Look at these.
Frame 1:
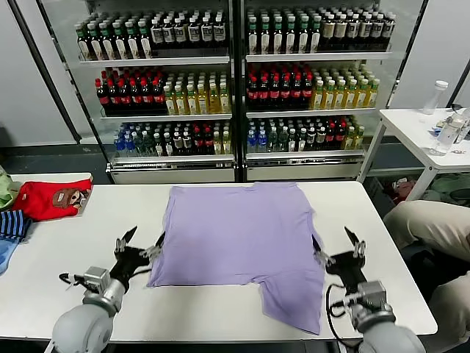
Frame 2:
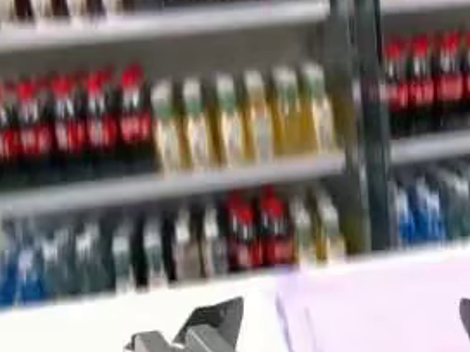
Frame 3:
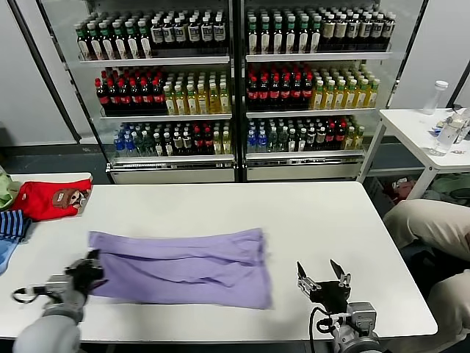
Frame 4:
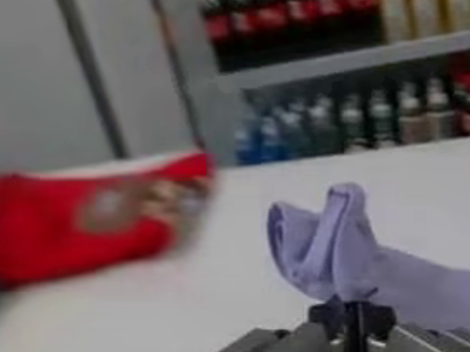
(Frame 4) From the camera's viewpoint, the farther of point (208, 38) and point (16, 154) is point (16, 154).
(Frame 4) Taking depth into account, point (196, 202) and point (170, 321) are 0.2 metres apart.
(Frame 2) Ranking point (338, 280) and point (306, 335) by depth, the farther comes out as point (338, 280).
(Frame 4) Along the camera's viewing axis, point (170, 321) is 0.4 metres out.
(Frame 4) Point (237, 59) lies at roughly 1.4 metres from the camera.
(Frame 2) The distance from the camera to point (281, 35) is 1.3 metres.
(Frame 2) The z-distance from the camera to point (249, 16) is 1.2 metres.
